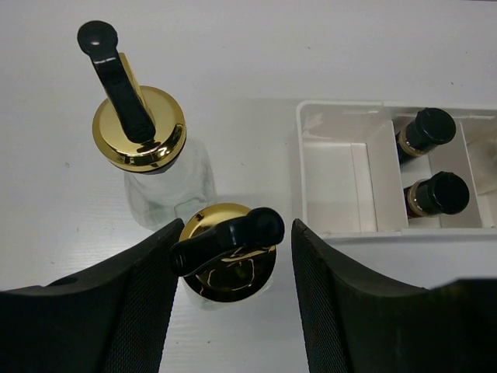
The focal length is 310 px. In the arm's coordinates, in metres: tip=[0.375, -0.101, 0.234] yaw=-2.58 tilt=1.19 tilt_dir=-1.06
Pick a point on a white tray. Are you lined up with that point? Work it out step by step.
White tray: pixel (342, 109)
Where the gripper would land if lowered straight down: (236, 223)
Gap right in the image ≈ 0.122 m
Gap up in the image ≈ 0.152 m
Image right, in the arm's axes = (cos(yaw), sin(yaw)) = (cos(-2.58), sin(-2.58)) = (-0.846, -0.533)
Image up, in the arm's axes = (-sin(yaw), cos(yaw)) = (0.533, -0.846)
Move = gap right · image right + gap up · image up = 0.122 · (-0.846, -0.533) + 0.152 · (0.533, -0.846) = (-0.022, -0.194) m
New position = tip + move = (0.375, -0.101) + (-0.022, -0.194) = (0.353, -0.295) m
Distance to move = √((-0.022)² + (-0.194)²) = 0.195 m
Lined up (within 0.02 m)? 0.195 ≥ 0.02, so no
